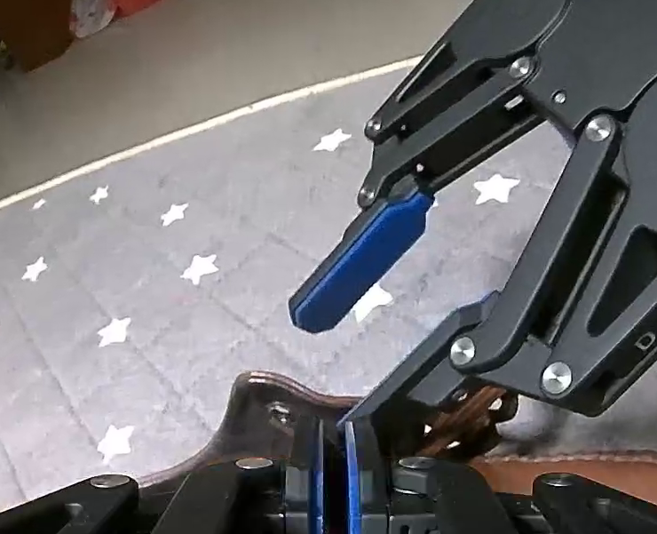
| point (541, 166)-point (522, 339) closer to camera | Point (522, 339) |
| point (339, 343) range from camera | 300mm |
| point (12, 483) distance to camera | 315mm |
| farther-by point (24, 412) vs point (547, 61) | 195mm |
